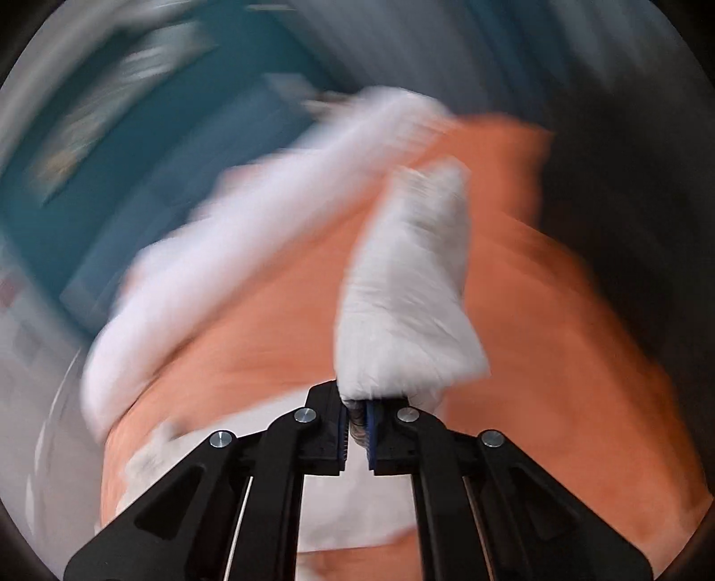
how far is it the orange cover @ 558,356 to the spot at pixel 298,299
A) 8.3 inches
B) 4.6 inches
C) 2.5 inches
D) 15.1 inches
D) 15.1 inches
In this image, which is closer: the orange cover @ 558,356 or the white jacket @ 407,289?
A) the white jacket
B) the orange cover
A) the white jacket
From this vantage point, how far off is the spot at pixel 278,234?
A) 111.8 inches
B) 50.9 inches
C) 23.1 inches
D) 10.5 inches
C) 23.1 inches
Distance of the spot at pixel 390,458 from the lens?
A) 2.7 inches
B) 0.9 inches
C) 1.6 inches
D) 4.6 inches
A) 2.7 inches
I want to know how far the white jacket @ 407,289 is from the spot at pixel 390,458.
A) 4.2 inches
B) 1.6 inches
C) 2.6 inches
C) 2.6 inches
